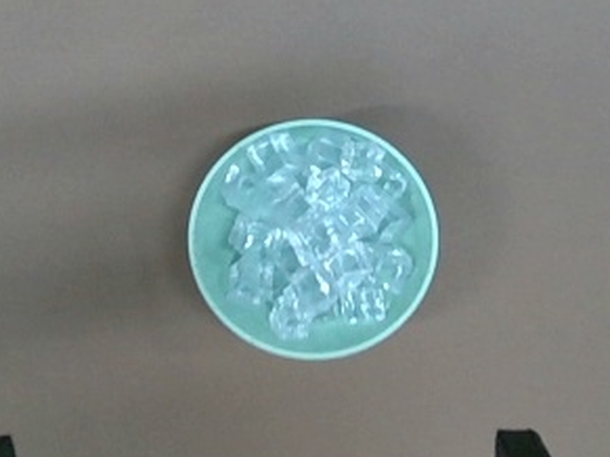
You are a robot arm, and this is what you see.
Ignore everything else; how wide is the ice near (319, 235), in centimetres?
Around 10 cm

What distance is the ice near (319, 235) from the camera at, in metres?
Around 0.45 m

